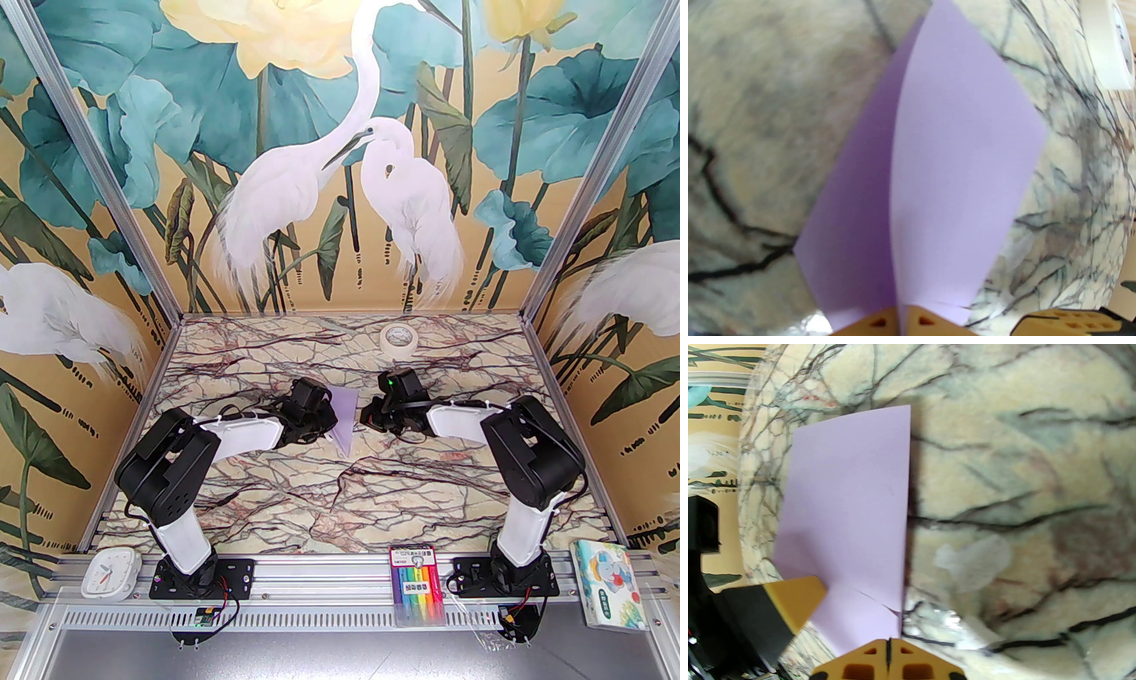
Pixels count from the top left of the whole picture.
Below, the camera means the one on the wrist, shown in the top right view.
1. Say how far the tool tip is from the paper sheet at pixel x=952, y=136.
72 millimeters
